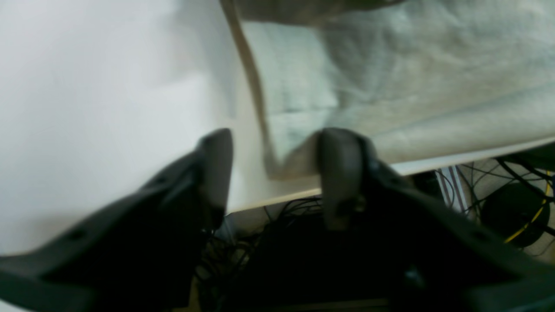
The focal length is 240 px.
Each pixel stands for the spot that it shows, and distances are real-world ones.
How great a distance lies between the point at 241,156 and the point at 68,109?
12.5cm

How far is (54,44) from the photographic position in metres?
0.149

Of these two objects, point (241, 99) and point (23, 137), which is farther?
point (23, 137)

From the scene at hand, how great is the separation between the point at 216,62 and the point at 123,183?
0.100 metres

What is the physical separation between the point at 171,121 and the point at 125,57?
47 millimetres

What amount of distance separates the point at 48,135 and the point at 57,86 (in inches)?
1.40

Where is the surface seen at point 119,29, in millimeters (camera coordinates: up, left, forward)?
(76, 95, 136)

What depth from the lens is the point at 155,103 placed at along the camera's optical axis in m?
0.139

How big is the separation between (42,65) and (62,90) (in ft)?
0.075

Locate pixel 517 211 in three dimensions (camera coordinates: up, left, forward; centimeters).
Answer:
(-16.2, -71.9, 70.8)

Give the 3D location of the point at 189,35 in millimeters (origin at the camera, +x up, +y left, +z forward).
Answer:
(67, 50, 127)

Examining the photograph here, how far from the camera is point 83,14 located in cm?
14.0

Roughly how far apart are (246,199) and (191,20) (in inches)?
4.02

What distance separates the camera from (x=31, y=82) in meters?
0.159

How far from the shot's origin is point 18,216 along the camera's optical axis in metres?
0.184

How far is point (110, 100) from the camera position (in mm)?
146

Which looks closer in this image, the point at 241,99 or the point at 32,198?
the point at 241,99

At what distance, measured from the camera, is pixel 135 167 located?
0.488 feet

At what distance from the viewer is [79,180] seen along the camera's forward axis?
16.1 cm

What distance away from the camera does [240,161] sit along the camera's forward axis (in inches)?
5.27
